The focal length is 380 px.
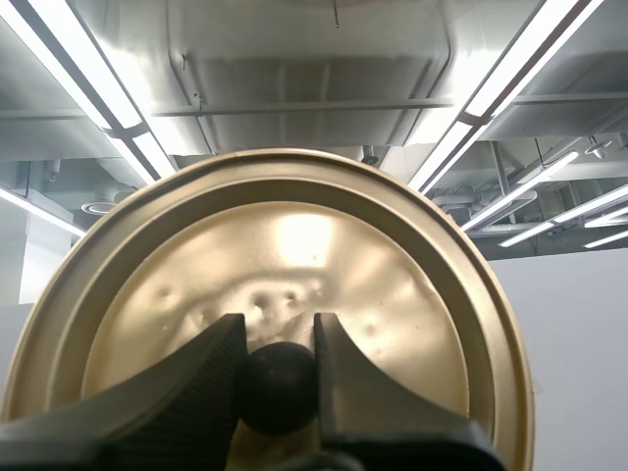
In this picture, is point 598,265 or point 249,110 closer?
point 598,265

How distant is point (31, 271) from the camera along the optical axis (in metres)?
2.438

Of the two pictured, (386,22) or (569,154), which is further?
(569,154)

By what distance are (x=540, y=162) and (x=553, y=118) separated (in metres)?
0.974

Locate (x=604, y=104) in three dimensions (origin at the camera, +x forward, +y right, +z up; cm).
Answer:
(203.4, 152.9, 70.1)

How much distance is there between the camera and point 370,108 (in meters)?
1.747

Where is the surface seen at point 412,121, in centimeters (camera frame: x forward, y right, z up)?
(186.0, 44.7, 55.4)

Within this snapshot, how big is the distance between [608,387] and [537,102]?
1.948 meters

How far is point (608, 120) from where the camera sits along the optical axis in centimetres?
215.0

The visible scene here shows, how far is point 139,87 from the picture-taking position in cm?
153.6

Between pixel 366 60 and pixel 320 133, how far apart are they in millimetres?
474

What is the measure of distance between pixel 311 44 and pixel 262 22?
0.644ft

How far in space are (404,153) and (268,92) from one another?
4.210 feet

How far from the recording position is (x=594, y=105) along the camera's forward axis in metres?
2.039

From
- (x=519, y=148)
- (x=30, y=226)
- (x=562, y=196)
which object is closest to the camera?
(x=30, y=226)

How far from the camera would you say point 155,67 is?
1452 millimetres

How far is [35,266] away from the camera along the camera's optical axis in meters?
2.475

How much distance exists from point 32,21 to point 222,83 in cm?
96.0

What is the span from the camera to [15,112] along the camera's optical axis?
1.781 m

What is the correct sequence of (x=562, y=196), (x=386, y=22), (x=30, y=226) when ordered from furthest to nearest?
(x=562, y=196)
(x=30, y=226)
(x=386, y=22)

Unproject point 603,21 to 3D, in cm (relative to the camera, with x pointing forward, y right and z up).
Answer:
(155.8, 116.4, 87.9)

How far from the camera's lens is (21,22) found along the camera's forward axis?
0.642m

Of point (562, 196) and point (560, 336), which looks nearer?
point (560, 336)
